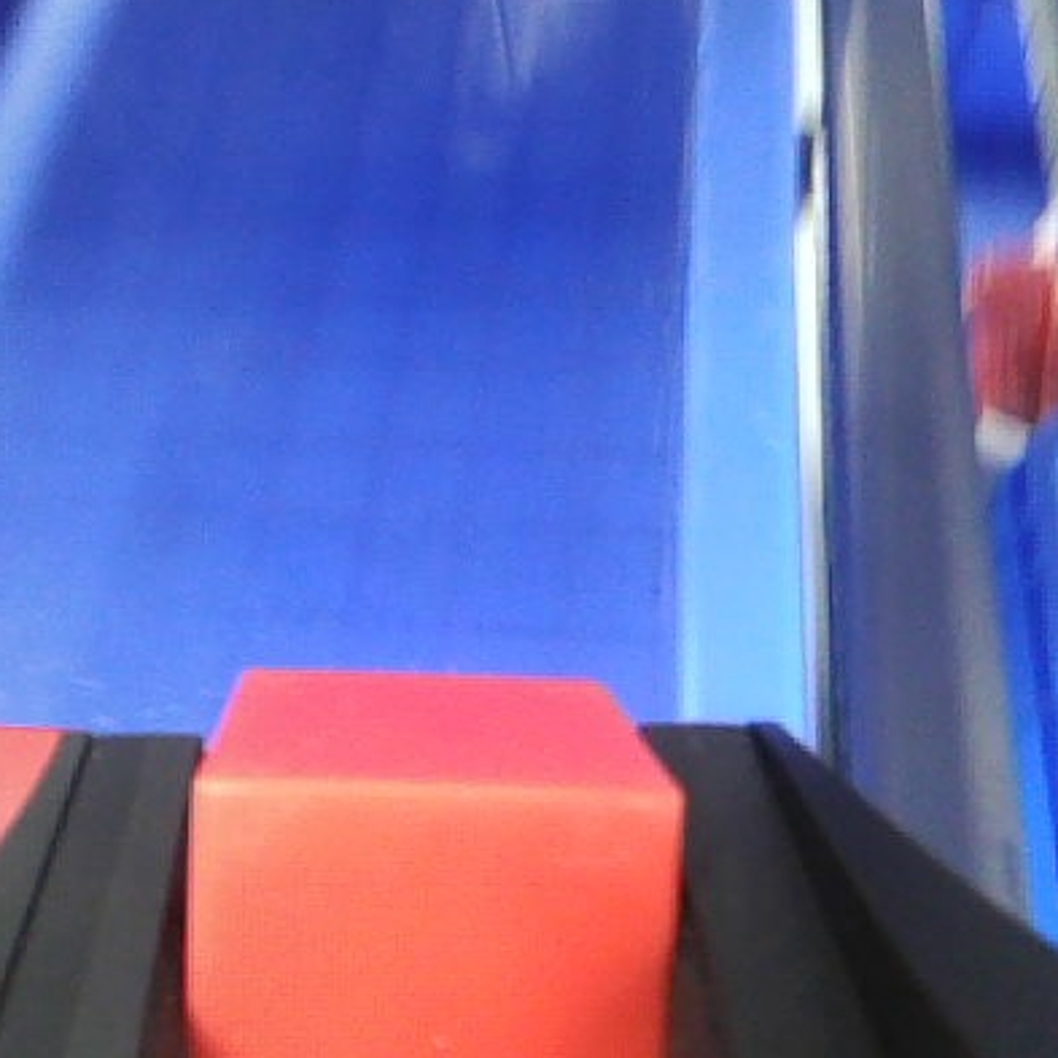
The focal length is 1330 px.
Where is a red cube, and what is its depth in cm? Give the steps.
Location: (426, 903)
Edge pixels: (189, 908), (679, 908)
Size in the image = 679 - 189 = 490 px
Physical size ~ 3.4 cm
Depth = focal length * physical size / size in the image = 1330 * 3.4 / 490 = 9.2 cm
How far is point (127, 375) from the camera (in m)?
0.442
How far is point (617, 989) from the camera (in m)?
0.093
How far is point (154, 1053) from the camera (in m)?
0.080
